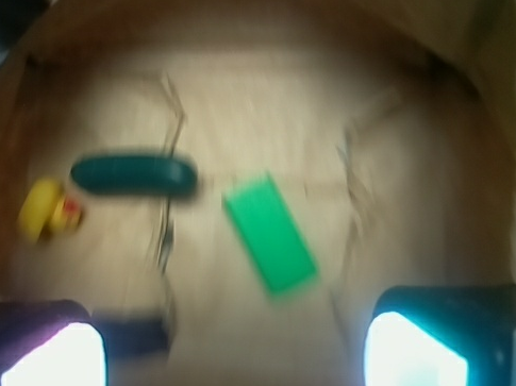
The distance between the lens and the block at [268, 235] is 20 cm.
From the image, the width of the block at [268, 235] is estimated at 3 cm.
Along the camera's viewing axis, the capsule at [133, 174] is 19 cm out.
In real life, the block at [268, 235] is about 6 cm long.
